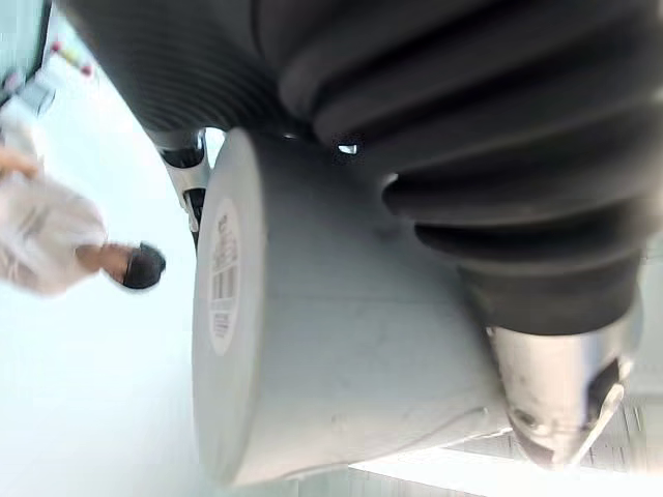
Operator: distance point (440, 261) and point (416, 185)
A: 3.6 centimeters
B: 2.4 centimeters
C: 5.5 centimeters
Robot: B: 2.4 centimeters
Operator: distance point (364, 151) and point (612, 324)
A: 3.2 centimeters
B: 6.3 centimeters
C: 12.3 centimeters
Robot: B: 6.3 centimeters
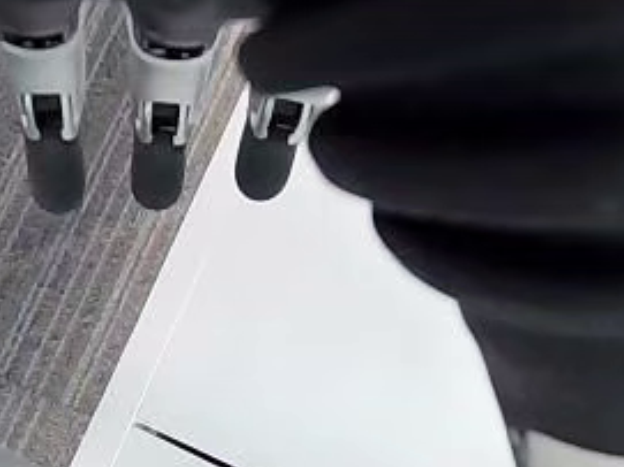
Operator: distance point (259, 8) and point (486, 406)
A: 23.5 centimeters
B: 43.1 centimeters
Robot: A: 23.5 centimeters
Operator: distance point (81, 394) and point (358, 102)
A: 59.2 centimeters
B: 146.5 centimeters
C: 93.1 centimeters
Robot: A: 59.2 centimeters
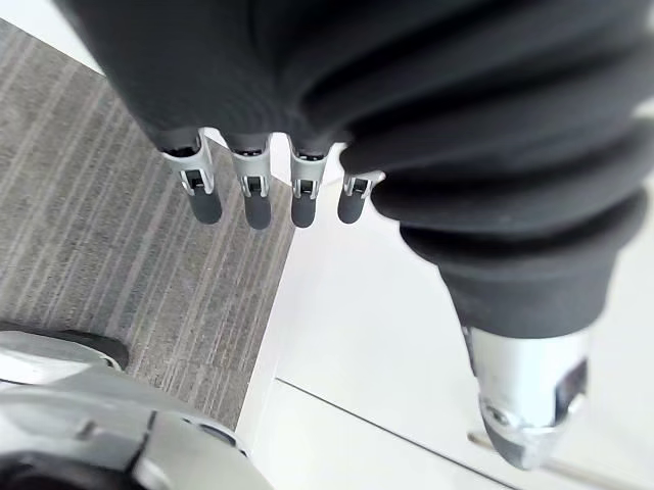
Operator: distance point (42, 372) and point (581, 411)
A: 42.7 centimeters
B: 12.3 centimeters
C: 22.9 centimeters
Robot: A: 42.7 centimeters
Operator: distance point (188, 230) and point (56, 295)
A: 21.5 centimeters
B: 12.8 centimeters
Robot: A: 21.5 centimeters
